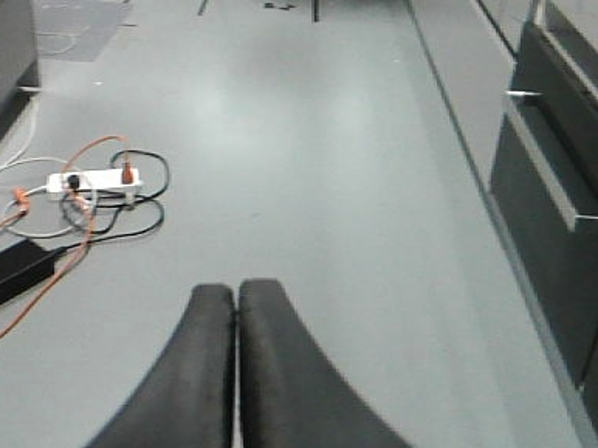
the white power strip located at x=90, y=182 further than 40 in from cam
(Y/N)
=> Y
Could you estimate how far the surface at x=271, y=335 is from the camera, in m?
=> Estimated at 0.099 m.
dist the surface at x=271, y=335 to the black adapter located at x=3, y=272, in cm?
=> Close to 147.2 cm.
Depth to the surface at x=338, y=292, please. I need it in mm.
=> Approximately 1571 mm.
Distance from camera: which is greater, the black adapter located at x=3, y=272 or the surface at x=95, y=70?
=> The surface at x=95, y=70.
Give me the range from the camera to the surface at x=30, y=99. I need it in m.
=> The surface at x=30, y=99 sits about 2.167 m away.
